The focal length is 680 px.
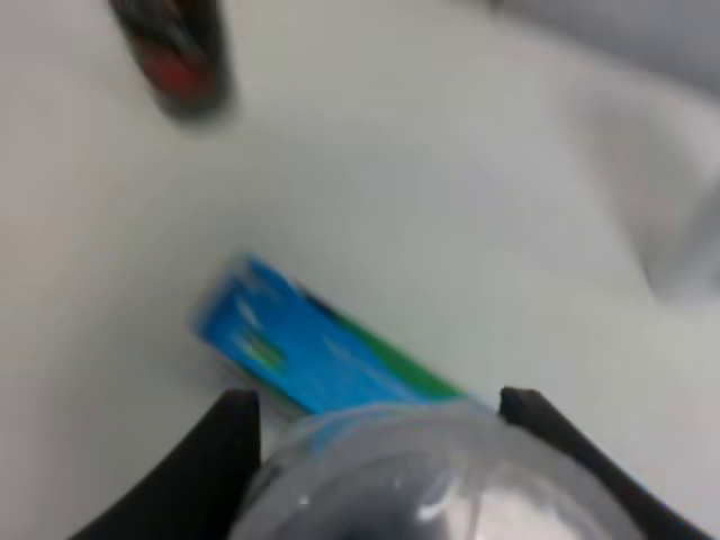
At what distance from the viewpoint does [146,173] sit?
1.344 feet

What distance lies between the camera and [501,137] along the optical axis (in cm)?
43.6

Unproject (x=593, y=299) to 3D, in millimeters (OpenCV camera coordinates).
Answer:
(130, 16, 387)

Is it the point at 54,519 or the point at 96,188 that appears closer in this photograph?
the point at 54,519

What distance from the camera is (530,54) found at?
46.8 cm

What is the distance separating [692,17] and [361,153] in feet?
0.78

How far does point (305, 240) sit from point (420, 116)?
0.12 metres

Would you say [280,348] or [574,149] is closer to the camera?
[280,348]

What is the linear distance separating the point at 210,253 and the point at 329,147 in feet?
0.33

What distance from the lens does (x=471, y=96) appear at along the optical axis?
1.475 feet

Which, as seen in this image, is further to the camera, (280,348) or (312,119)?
(312,119)

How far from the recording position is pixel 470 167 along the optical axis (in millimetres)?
425

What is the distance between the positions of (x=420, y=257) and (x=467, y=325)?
49mm

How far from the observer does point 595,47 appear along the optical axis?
19.01 inches

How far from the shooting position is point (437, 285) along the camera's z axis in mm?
387

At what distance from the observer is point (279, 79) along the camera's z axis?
1.462 ft

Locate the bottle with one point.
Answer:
(417, 477)

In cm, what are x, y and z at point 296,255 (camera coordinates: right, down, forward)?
(-3.8, -0.9, 39.0)
